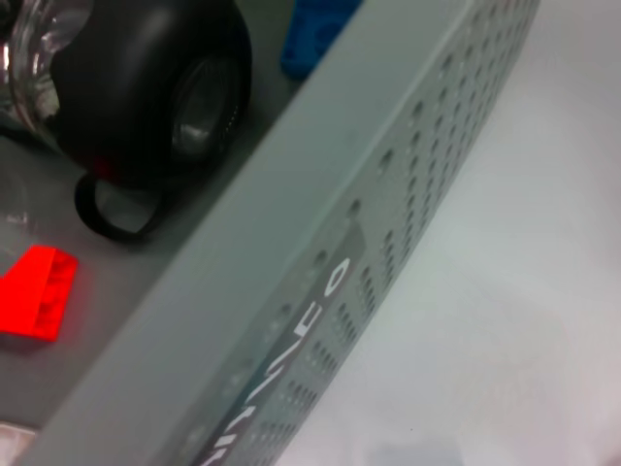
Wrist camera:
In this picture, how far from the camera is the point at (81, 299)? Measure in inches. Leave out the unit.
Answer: 8.9
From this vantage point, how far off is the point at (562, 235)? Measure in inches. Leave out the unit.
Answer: 8.2
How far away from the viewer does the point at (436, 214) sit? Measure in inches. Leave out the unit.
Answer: 8.5
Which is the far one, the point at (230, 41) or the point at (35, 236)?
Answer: point at (35, 236)
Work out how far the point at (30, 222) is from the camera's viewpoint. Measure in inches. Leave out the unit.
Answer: 9.4
